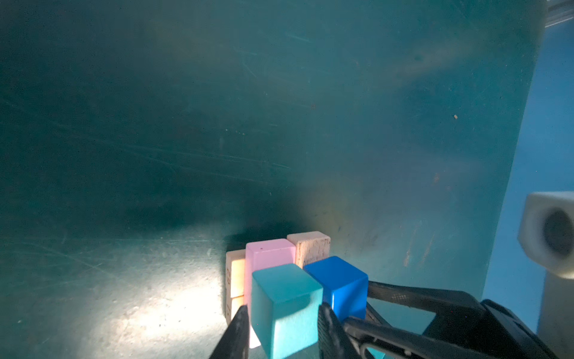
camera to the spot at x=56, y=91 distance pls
8.8 cm
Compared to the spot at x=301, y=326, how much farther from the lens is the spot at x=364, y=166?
8.8 cm
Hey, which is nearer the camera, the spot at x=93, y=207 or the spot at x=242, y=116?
The spot at x=93, y=207
